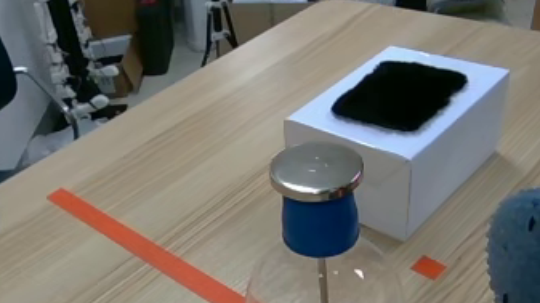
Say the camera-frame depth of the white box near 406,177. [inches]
17.9

